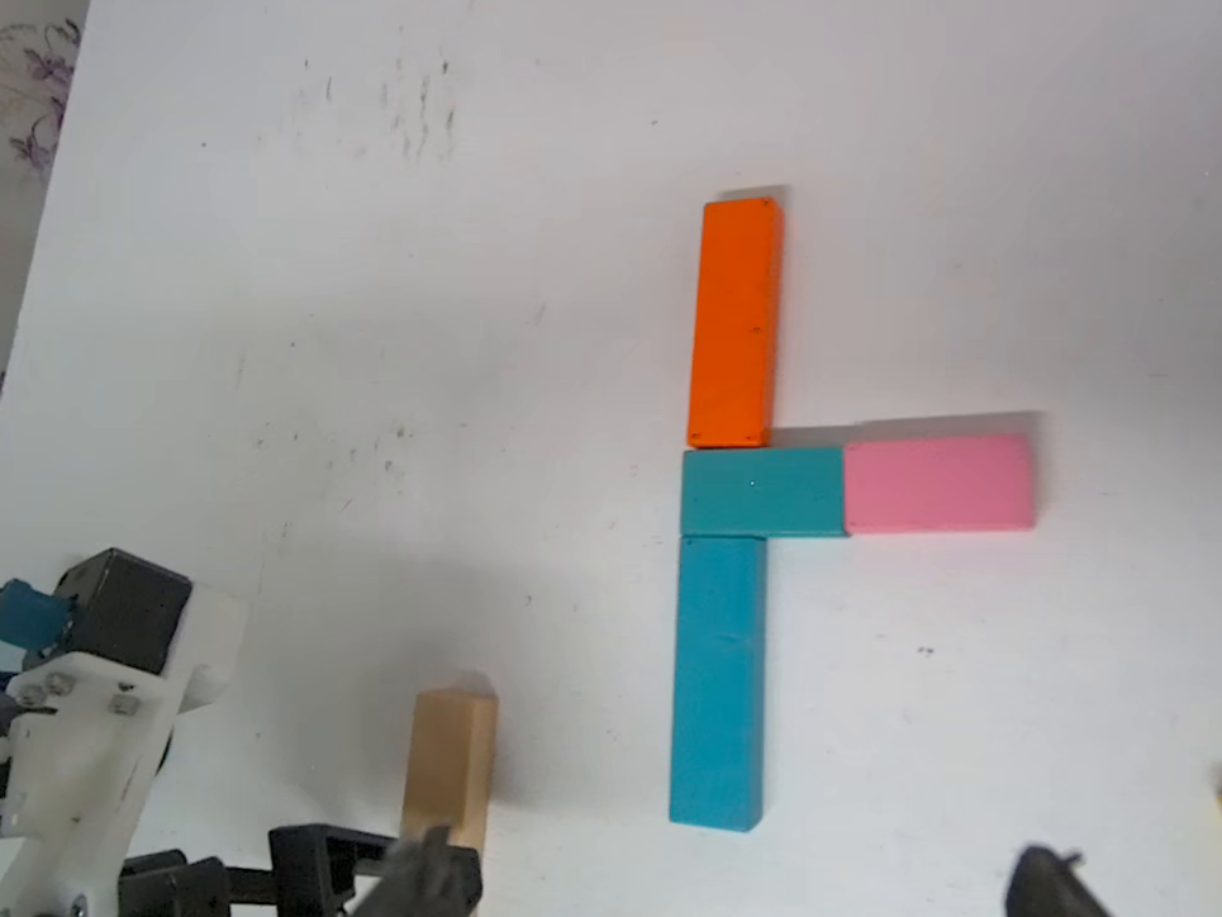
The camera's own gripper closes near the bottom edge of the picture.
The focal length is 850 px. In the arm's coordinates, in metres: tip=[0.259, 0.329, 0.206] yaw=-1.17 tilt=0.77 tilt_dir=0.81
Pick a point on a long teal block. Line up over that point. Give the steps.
Long teal block: pixel (716, 718)
Where the gripper would land: (943, 718)
Gap right in the picture ~ -0.072 m
Gap up in the picture ~ -0.002 m
Picture right, in the arm's axes = (cos(yaw), sin(yaw)) = (cos(-1.17), sin(-1.17)) = (0.390, -0.921)
Picture up, in the arm's axes = (-sin(yaw), cos(yaw)) = (0.921, 0.390)
Move = gap right * picture right + gap up * picture up = -0.072 * (0.390, -0.921) + (-0.002) * (0.921, 0.390) = (-0.030, 0.066) m
New position = tip + move = (0.259, 0.329) + (-0.030, 0.066) = (0.229, 0.395) m
Length of the move = sqrt((-0.030)**2 + 0.066**2) = 0.072 m
Lined up to begin with (within 0.02 m)? 0.072 >= 0.02, so no
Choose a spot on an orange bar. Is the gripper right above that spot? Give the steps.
Orange bar: pixel (741, 223)
Where the gripper would land: (943, 718)
Gap right in the picture ~ -0.063 m
Gap up in the picture ~ 0.162 m
Picture right, in the arm's axes = (cos(yaw), sin(yaw)) = (cos(-1.17), sin(-1.17)) = (0.390, -0.921)
Picture up, in the arm's axes = (-sin(yaw), cos(yaw)) = (0.921, 0.390)
Move = gap right * picture right + gap up * picture up = -0.063 * (0.390, -0.921) + 0.162 * (0.921, 0.390) = (0.125, 0.121) m
New position = tip + move = (0.259, 0.329) + (0.125, 0.121) = (0.384, 0.450) m
Length of the move = sqrt(0.125**2 + 0.121**2) = 0.174 m
Lined up (within 0.02 m)? 0.174 >= 0.02, so no
